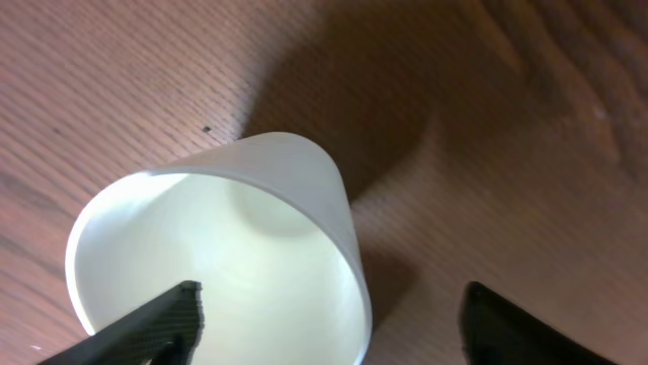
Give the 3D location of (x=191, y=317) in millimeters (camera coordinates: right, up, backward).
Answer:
(-38, -38, -93)

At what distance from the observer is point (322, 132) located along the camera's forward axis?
0.485 ft

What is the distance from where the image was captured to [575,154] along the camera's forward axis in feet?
0.465

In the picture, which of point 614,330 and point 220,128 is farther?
point 614,330

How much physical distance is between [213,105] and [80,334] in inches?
7.01

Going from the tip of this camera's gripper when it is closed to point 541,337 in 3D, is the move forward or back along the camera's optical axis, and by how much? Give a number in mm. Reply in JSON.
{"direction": "back", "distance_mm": 31}

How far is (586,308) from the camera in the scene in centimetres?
16.9

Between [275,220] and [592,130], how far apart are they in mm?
145

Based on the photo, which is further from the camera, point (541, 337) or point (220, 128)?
point (220, 128)

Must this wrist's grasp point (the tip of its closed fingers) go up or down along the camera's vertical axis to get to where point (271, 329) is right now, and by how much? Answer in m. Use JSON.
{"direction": "down", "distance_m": 0.018}

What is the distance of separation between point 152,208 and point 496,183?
14.0cm

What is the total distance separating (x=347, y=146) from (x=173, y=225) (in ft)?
0.257

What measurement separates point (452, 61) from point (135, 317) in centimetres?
13.7

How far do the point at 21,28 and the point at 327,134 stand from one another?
5.56 inches

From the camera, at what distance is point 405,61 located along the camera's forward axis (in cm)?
13.4

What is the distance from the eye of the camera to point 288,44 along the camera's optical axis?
136 millimetres

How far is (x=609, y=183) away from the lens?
0.145m

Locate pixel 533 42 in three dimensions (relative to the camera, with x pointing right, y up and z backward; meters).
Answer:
(0.081, 0.056, -0.128)

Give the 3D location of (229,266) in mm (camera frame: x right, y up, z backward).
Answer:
(-40, -34, -135)

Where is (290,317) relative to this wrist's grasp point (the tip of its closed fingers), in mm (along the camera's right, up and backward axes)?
(-12, -16, -26)

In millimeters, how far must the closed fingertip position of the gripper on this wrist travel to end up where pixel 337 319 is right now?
18

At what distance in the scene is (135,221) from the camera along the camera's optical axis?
94mm

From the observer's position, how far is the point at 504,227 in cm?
15.7

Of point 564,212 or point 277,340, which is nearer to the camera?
point 277,340

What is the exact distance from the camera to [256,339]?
0.373ft

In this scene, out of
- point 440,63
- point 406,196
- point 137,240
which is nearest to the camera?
point 137,240

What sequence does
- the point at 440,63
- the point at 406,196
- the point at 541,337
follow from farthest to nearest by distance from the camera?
the point at 406,196 > the point at 440,63 > the point at 541,337
